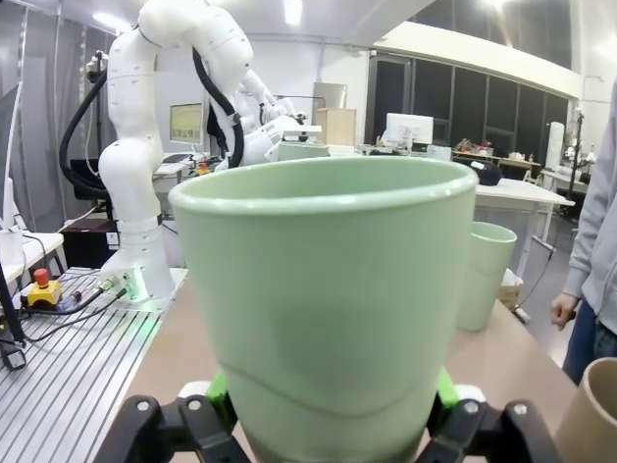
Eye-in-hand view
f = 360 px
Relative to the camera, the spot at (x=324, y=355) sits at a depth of 0.07 metres.
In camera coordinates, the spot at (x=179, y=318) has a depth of 0.53 metres.
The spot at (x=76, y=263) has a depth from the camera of 2.10 metres.
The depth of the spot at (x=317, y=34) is 5.02 metres.
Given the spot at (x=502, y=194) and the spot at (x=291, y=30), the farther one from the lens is the spot at (x=291, y=30).
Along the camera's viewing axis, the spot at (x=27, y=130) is 2.87 metres out.
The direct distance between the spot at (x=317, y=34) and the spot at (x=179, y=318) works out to 5.57 metres.
